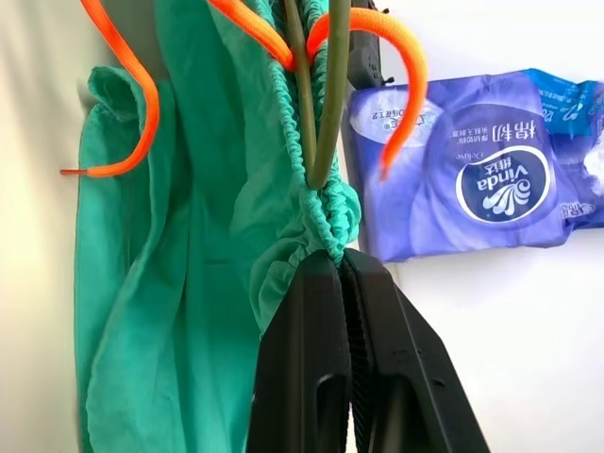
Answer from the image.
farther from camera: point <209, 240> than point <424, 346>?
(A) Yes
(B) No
(A) Yes
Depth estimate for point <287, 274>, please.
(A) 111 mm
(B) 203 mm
(A) 111 mm
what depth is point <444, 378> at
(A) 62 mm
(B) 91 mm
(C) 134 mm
(A) 62 mm
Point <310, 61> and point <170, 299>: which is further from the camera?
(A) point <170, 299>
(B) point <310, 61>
(A) point <170, 299>
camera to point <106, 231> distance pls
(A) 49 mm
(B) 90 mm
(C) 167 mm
(C) 167 mm
